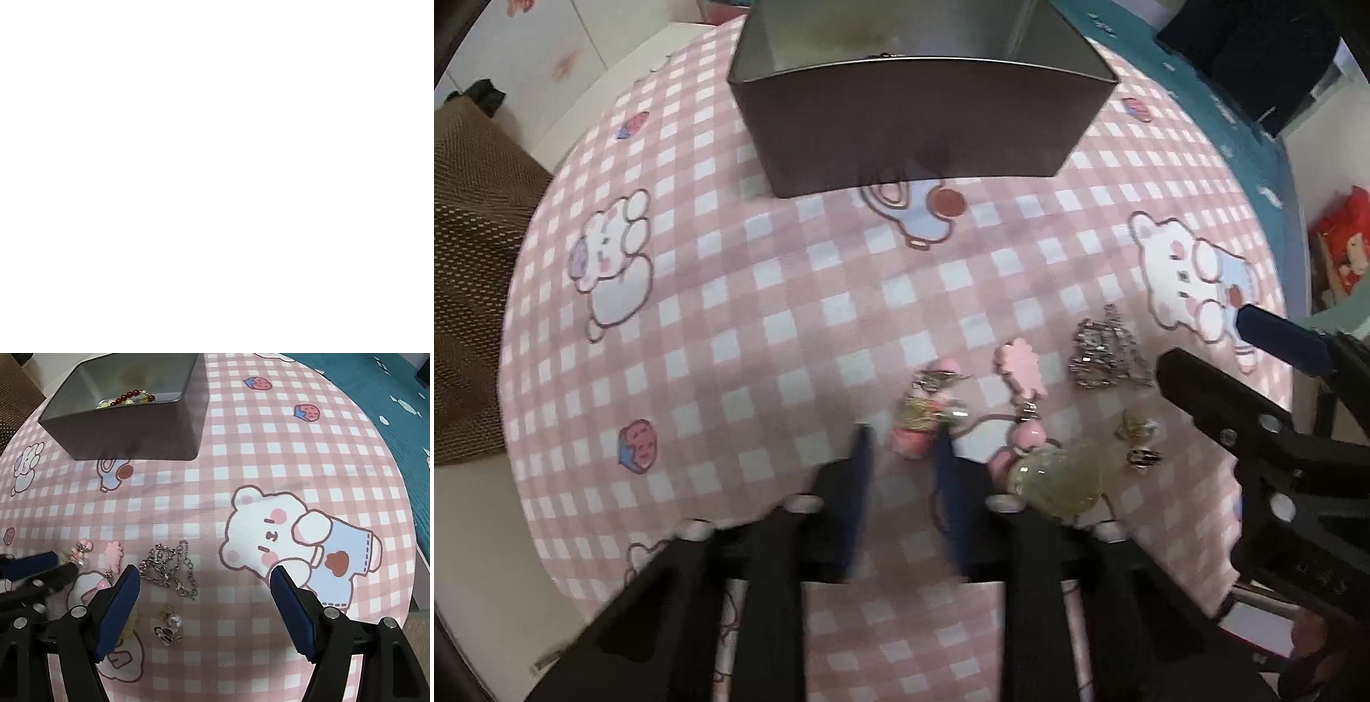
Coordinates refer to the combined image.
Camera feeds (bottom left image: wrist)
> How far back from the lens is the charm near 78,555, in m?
Roughly 0.167 m from the viewpoint.
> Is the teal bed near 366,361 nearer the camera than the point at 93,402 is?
no
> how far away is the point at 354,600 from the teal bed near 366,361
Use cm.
It comes to 114.3 cm.
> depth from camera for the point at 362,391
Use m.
Roughly 0.561 m.
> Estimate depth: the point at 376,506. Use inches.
Roughly 6.3 in from the viewpoint.
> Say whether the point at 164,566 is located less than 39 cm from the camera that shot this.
yes
